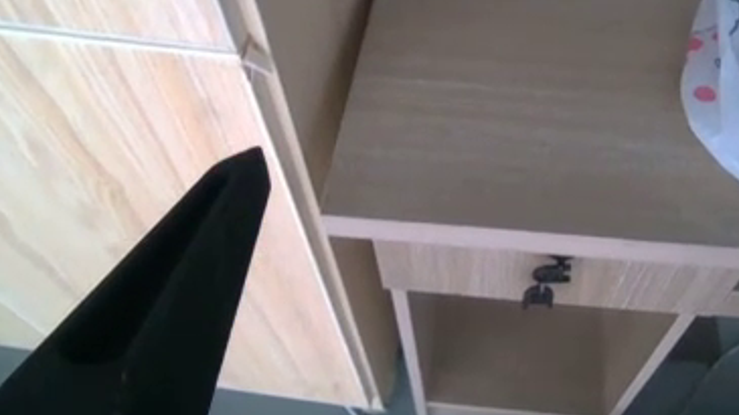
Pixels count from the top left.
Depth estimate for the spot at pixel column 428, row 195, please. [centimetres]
Depth: 47.2cm.
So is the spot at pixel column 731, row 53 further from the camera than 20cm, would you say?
Yep
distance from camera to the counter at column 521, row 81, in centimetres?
Close to 52.2cm.
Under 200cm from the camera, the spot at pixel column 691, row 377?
Yep
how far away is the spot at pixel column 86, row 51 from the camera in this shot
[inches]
The depth is 17.3in.
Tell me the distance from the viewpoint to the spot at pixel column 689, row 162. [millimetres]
Approximately 467mm.
